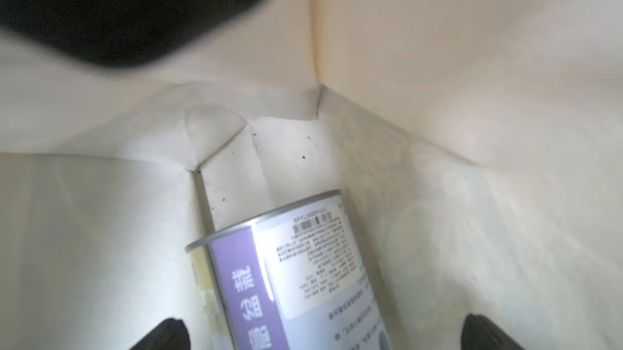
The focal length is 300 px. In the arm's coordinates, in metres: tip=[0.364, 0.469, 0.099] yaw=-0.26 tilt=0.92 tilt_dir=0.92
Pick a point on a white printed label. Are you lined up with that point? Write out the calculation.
White printed label: at (313, 264)
Going straight down, the gripper lands at: (323, 329)
Gap right in the image ≈ -0.004 m
Gap up in the image ≈ 0.019 m
Image right, in the arm's axes = (cos(yaw), sin(yaw)) = (cos(-0.26), sin(-0.26)) = (0.966, -0.257)
Image up, in the arm's axes = (-sin(yaw), cos(yaw)) = (0.257, 0.966)
Move = gap right × image right + gap up × image up = -0.004 × (0.966, -0.257) + 0.019 × (0.257, 0.966) = (0.001, 0.019) m
Target = tip + move = (0.364, 0.469) + (0.001, 0.019) = (0.365, 0.488) m
Distance to move = √(0.001² + 0.019²) = 0.019 m
Lined up (within 0.02 m)? 0.019 < 0.02, so yes
